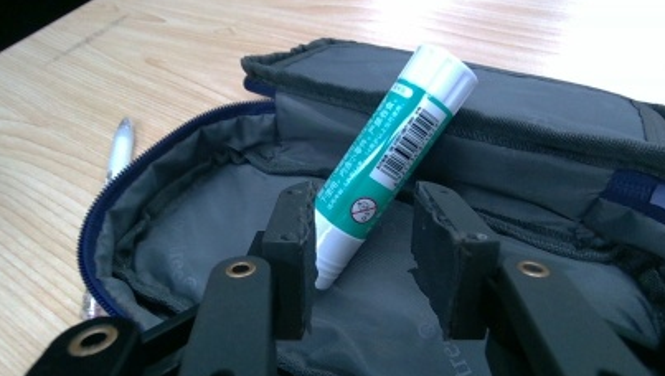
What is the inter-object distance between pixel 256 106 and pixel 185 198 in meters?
0.06

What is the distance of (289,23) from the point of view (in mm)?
302

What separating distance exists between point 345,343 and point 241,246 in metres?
0.06

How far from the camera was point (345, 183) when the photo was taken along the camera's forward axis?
0.435ft

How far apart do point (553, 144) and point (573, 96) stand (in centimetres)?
5.9

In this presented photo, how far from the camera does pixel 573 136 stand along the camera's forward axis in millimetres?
122

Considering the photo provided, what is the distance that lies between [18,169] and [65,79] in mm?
99

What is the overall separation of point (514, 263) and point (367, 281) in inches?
3.33

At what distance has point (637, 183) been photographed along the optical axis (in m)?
0.12

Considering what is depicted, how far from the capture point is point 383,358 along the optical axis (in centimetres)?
12.6

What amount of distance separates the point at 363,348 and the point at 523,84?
0.486 feet

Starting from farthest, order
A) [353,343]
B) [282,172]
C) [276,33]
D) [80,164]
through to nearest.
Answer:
1. [276,33]
2. [80,164]
3. [282,172]
4. [353,343]

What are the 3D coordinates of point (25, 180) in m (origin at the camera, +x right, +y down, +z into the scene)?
(-0.195, -0.005, 0.227)

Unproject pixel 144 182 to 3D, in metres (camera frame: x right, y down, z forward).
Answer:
(-0.084, -0.003, 0.159)

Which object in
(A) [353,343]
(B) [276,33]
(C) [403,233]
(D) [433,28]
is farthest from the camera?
(B) [276,33]

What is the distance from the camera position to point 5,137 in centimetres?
25.9

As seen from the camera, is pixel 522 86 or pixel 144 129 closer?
pixel 522 86

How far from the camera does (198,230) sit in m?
0.17

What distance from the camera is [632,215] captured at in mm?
127

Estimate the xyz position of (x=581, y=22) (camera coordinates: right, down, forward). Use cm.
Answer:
(17.7, -11.8, 25.1)

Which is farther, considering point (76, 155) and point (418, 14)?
point (418, 14)

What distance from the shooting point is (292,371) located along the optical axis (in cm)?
11.3
